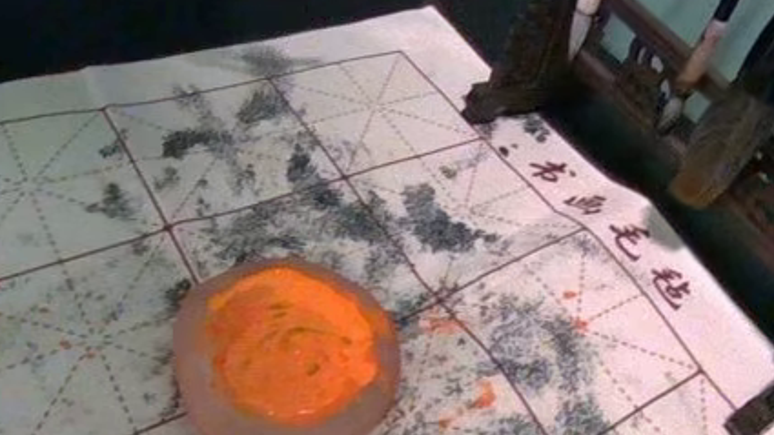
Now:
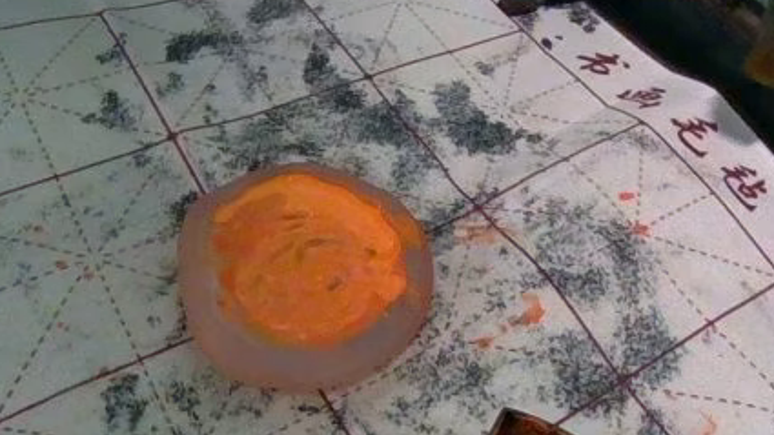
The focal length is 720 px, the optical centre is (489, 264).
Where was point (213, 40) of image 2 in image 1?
[206, 138]
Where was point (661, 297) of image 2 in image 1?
[597, 385]
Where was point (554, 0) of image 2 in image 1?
[510, 112]
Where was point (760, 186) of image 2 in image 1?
[684, 287]
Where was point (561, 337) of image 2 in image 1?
[510, 420]
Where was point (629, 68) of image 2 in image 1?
[575, 176]
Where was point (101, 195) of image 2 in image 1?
[102, 280]
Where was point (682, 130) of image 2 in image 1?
[618, 235]
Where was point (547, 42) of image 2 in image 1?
[504, 150]
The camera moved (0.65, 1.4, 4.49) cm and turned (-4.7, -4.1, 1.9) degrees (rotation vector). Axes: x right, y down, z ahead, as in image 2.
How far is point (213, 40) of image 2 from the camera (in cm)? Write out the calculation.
Match in image 1: (206, 138)
Lens distortion: small
Corrected for the turn = (206, 138) rotated by (4.7, 4.1, -1.9) degrees = (255, 89)
Parallax in y = 89 − 40 = 49 px
Pixels from centre = 89 − 264 = -175 px
Depth = (focal length × move down − pixels from centre × move ahead) / parallax = (720 × 1.4 − (-175) × 4.49) / 49 = (1008 − (-785.75)) / 49 = 1793.75 / 49 = 36.6 cm
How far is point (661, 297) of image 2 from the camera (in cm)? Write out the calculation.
Match in image 1: (597, 385)
Lens distortion: small
Corrected for the turn = (597, 385) rotated by (4.7, 4.1, -1.9) degrees = (652, 322)
Parallax in y = 322 − 297 = 25 px
Pixels from centre = 322 − 264 = 58 px
Depth = (focal length × move down − pixels from centre × move ahead) / parallax = (720 × 1.4 − 58 × 4.49) / 25 = (1008 − 260.42) / 25 = 747.58 / 25 = 29.9 cm
